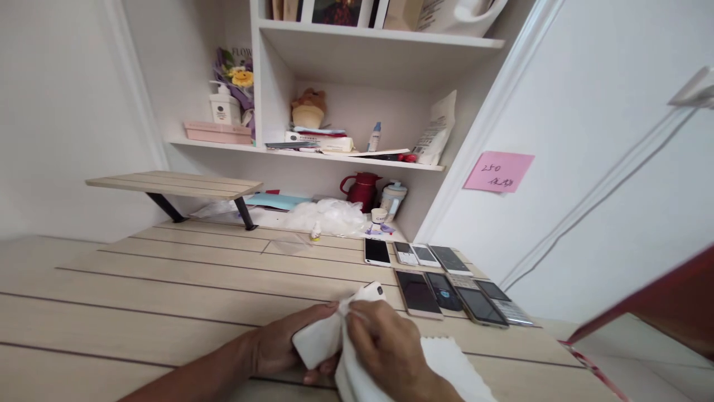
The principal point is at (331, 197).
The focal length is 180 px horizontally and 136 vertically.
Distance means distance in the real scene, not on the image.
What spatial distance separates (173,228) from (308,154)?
1.786 ft

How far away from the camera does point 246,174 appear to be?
0.963 m

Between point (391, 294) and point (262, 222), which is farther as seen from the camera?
point (262, 222)

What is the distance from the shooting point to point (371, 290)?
27.5 cm

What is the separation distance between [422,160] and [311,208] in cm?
45.7

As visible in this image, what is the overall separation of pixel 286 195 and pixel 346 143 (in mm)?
506

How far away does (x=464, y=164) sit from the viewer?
0.484 metres

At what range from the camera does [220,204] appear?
718 mm

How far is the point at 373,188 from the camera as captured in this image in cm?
81.8

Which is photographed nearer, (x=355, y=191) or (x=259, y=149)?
(x=259, y=149)

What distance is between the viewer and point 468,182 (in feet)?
1.664

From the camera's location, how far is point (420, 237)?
24.03 inches

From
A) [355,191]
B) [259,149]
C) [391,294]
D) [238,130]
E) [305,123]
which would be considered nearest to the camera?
[391,294]

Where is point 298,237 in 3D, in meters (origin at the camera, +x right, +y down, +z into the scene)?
(-0.108, 0.171, 0.573)

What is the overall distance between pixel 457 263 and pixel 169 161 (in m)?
0.977

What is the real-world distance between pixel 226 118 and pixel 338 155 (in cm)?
50.9

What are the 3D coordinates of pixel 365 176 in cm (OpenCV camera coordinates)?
(15.3, -13.1, 80.6)

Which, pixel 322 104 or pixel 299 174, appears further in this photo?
pixel 299 174

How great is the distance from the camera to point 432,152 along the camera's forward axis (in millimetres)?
513

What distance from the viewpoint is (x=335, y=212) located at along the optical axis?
2.283 feet

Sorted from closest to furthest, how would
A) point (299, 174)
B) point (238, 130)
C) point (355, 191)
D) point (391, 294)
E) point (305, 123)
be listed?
point (391, 294) → point (238, 130) → point (305, 123) → point (355, 191) → point (299, 174)

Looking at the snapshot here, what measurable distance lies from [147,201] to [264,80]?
30.65 inches

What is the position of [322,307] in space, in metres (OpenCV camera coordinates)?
(-0.013, 0.198, 0.241)
